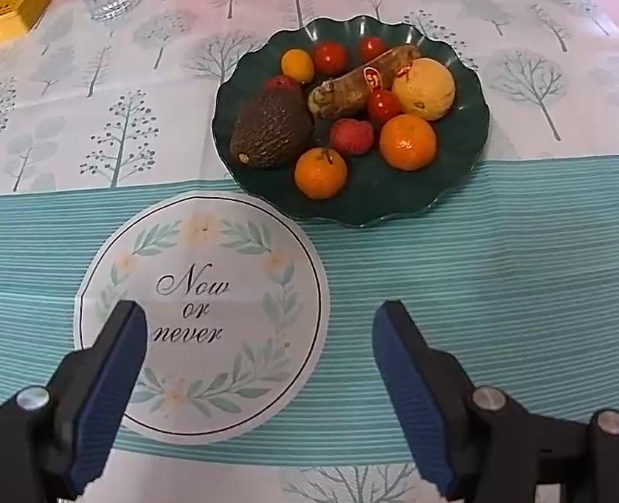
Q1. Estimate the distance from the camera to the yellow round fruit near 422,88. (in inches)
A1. Approximately 13.4 inches

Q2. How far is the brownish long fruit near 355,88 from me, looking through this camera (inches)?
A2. Approximately 13.5 inches

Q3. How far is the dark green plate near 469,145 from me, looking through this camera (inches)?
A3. Approximately 13.3 inches

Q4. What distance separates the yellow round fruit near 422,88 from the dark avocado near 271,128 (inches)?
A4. Approximately 5.1 inches

